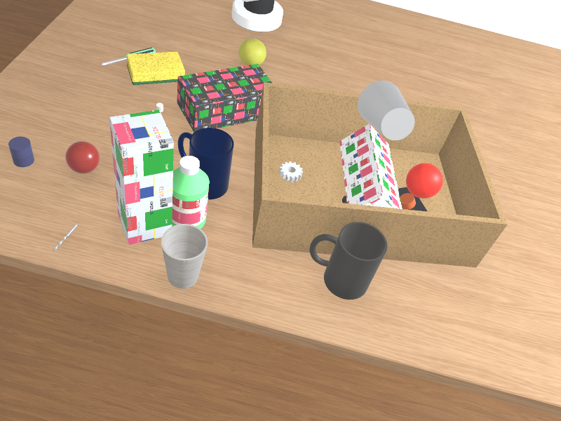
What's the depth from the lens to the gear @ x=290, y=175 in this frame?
Maybe 1.035 meters.
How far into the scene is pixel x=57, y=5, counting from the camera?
Approximately 2.597 meters.
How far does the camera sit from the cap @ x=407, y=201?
1.014 meters, roughly.
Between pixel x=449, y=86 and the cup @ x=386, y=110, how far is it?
Roughly 0.489 meters in a straight line.
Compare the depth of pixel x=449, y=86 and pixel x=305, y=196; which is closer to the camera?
Pixel x=305, y=196, I think.
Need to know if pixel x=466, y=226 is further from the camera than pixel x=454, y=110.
Nope.
